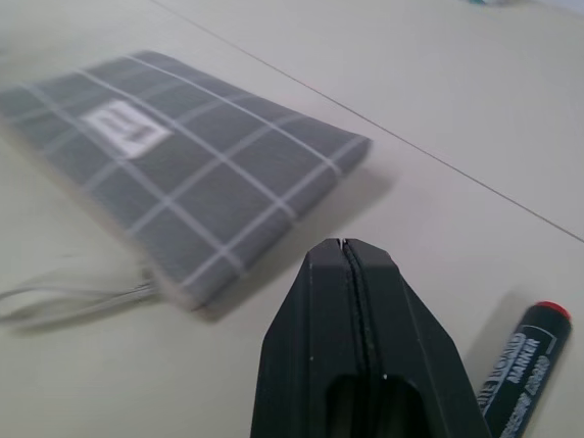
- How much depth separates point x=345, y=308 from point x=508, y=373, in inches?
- 3.6 inches
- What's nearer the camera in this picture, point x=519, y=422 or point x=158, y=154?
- point x=519, y=422
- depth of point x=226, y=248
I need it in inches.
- 7.1 inches
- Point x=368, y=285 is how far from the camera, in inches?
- 2.8 inches
